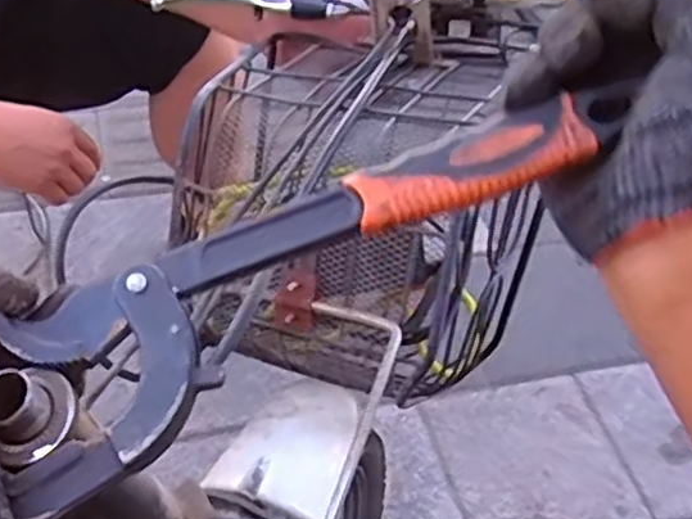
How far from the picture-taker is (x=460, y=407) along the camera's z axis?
1195mm

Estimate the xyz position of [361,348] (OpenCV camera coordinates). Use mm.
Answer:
(9, 70, 632)

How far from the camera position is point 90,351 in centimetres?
33.9

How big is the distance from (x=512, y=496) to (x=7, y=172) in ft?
2.505

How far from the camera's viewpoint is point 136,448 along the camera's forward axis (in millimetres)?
314

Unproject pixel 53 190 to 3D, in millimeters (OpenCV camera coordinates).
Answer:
(-293, -68, 774)

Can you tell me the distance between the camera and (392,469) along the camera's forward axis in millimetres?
1099

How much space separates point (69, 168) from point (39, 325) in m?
0.460

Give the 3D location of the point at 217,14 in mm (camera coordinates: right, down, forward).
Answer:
(-133, -246, 815)

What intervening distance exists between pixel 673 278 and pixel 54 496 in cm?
26.8

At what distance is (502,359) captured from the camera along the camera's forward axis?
1253mm

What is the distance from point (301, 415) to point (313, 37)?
36.9 centimetres

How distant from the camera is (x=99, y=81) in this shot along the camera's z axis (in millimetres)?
951

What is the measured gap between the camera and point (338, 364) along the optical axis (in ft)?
2.101

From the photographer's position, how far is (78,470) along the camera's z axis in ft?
1.035

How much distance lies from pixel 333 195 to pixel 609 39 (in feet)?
0.443

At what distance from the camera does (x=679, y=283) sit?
0.350 m
